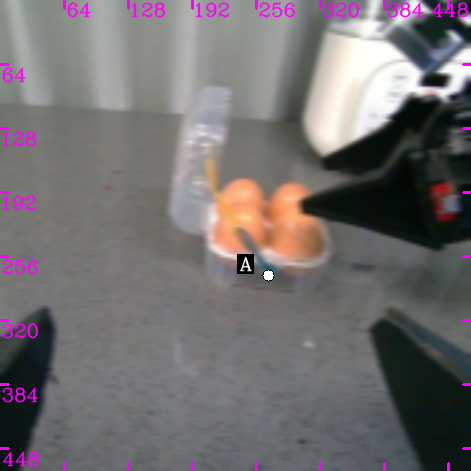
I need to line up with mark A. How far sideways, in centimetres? Right by 6.1 cm
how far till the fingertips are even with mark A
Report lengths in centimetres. 17.4 cm
